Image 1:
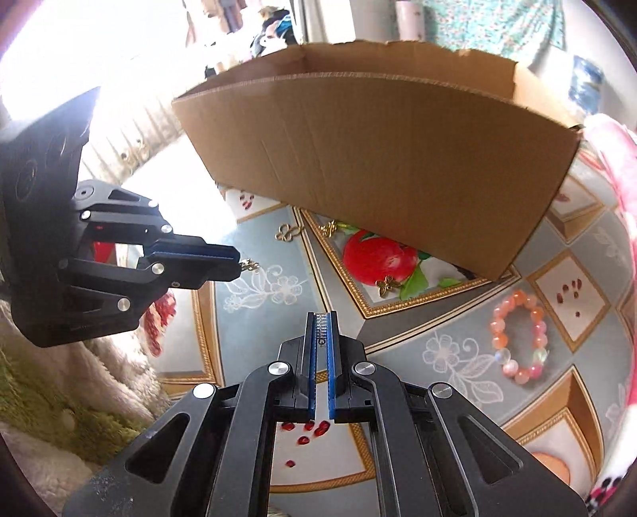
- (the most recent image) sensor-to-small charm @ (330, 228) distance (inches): 7.2
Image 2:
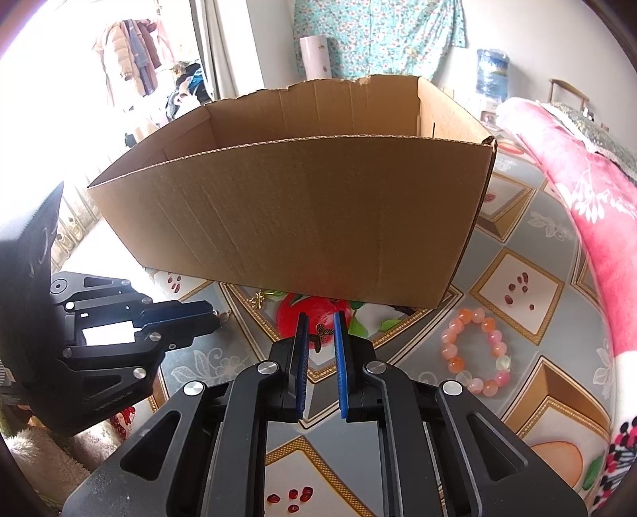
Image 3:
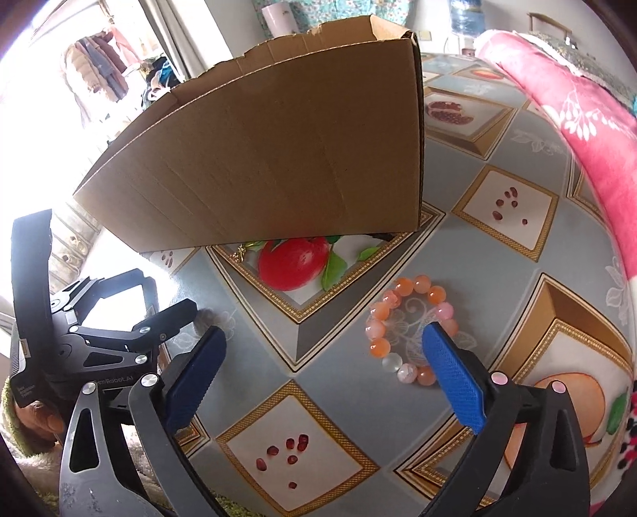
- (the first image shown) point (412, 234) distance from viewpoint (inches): 5.9
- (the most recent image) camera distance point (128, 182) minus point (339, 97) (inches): 1.8
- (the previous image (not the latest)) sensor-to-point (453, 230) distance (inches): 3.8
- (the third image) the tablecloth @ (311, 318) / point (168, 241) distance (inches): 6.1
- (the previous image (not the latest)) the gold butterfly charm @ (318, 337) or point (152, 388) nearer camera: point (152, 388)
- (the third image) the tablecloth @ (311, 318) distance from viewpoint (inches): 5.3
